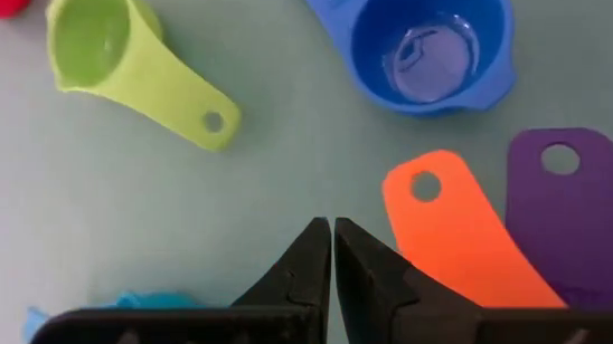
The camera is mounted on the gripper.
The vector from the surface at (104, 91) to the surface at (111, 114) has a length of 4 cm.
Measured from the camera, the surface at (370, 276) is 7 cm away.
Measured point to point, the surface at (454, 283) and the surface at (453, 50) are 10 cm apart.
